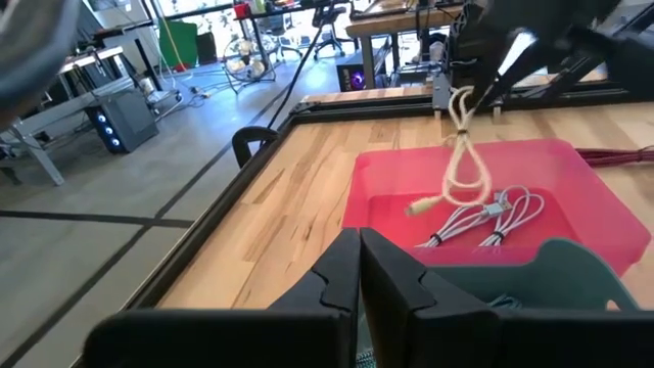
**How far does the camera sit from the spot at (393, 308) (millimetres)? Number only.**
69

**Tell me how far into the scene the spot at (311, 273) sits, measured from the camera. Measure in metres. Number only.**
0.073

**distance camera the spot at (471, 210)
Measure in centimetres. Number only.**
42.2

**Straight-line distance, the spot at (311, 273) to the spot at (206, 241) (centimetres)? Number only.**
44.3

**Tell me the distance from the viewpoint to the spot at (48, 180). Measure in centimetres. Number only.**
328.2

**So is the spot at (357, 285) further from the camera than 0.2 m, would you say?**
no

